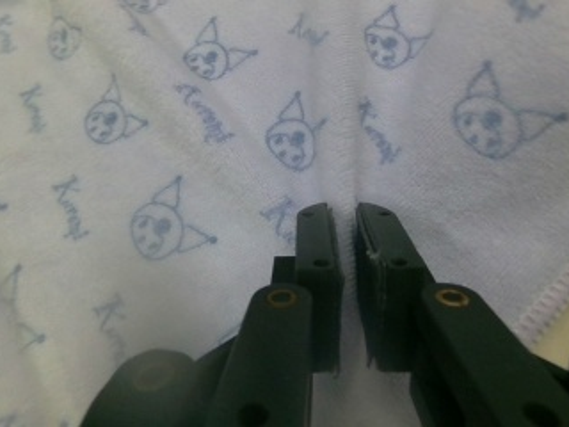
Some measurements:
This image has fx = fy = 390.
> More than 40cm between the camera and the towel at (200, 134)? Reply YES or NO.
NO
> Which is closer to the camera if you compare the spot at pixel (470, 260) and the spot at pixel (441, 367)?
the spot at pixel (441, 367)
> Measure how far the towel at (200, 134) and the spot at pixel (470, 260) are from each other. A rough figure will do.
10cm
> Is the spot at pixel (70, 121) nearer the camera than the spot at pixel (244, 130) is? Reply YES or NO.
NO
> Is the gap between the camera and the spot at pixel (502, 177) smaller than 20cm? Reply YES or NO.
YES
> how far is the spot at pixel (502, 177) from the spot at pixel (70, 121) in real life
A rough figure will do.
17cm
